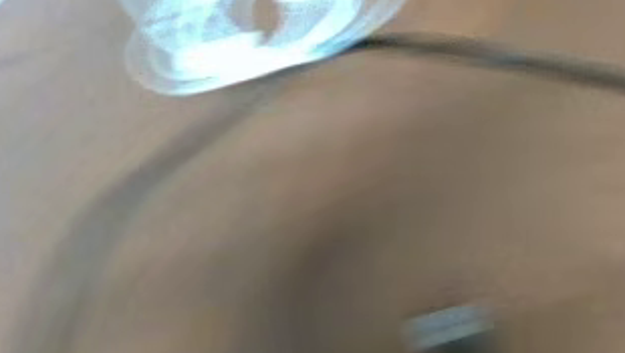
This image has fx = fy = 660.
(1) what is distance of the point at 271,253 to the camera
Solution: about 270 millimetres
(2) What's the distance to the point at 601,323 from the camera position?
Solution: about 201 millimetres
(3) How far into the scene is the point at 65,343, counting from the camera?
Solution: about 288 millimetres
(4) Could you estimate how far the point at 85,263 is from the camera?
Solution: about 310 millimetres
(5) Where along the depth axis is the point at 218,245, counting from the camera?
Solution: about 284 millimetres
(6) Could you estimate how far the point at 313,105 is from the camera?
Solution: about 305 millimetres
